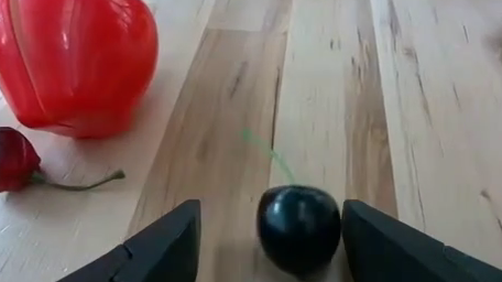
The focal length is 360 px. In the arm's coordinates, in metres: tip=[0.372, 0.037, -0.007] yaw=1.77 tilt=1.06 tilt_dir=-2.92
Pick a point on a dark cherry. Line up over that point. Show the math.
Dark cherry: at (298, 208)
Spot straight below the gripper: (278, 218)
Error right in the image ≈ 0.005 m
Error up in the image ≈ -0.003 m
Image right, in the arm's axes = (cos(yaw), sin(yaw)) = (cos(1.77), sin(1.77)) = (-0.198, 0.980)
Image up, in the arm's axes = (-sin(yaw), cos(yaw)) = (-0.980, -0.198)
Move = error right · image right + error up · image up = 0.005 · (-0.198, 0.980) + (-0.003) · (-0.980, -0.198) = (0.002, 0.005) m
New position = tip + move = (0.372, 0.037) + (0.002, 0.005) = (0.374, 0.042) m
Length of the move = √(0.002² + 0.005²) = 0.005 m
Lined up before the move (within 0.02 m)? 0.005 < 0.02, so yes
